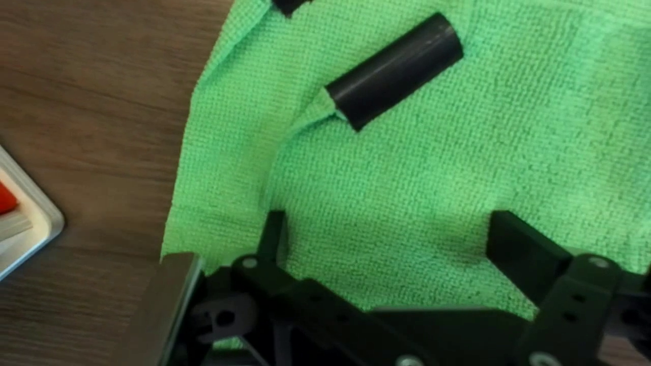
[request] need distance point [22, 57] to the cloth at [386, 172]
Report lengths in mm. Return JSON.
[reply] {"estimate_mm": 154}
[request] Tell me how far it is between point [552, 154] and point [475, 20]. Report lengths in mm. Return JSON.
[reply] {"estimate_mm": 62}
[request] Please tell me the depth of the cloth at [386, 172] as seen from the camera. Report lengths in mm. Return JSON.
[reply] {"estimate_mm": 152}
[request] Please report the distance between the lens and point [61, 192]. Report lengths in mm. Return JSON.
[reply] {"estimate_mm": 162}
[request] Looking at this photo, what's the depth of point [22, 57]? Report lengths in mm. Return JSON.
[reply] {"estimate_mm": 151}
